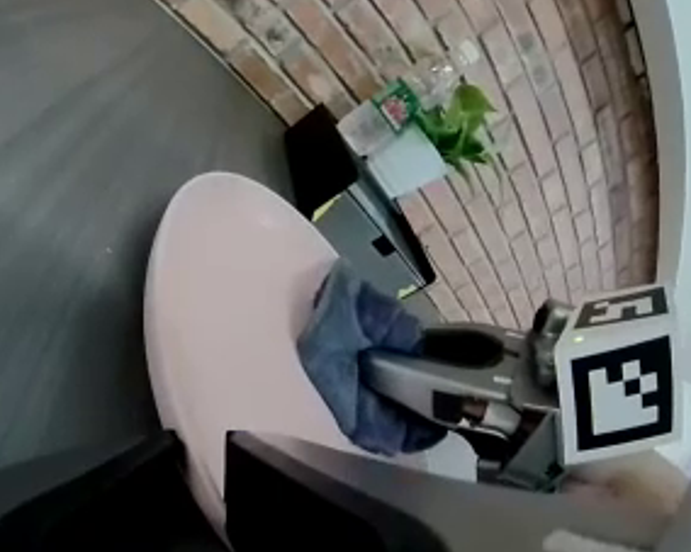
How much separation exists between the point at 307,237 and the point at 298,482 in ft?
0.68

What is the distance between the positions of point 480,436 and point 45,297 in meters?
0.25

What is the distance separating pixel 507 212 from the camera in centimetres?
88.7

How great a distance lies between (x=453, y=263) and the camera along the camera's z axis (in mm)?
965

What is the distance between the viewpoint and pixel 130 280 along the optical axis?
0.473ft

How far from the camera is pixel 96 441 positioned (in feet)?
0.32

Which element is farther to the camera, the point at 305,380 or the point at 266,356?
the point at 305,380

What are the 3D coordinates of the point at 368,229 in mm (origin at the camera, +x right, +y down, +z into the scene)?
(27, -53, 438)

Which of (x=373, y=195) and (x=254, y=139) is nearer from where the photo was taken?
(x=254, y=139)

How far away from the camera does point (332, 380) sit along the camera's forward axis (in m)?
0.24

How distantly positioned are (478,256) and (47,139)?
95.9 centimetres

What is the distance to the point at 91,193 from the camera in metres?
0.14

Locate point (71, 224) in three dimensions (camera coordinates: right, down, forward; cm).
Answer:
(-11.4, -2.2, 12.5)

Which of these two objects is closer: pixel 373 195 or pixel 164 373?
pixel 164 373

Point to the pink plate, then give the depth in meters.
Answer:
(227, 327), 0.178 meters

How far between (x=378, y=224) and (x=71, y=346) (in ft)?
1.21

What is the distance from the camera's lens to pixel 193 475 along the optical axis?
0.329ft

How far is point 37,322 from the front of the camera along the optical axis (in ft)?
0.31
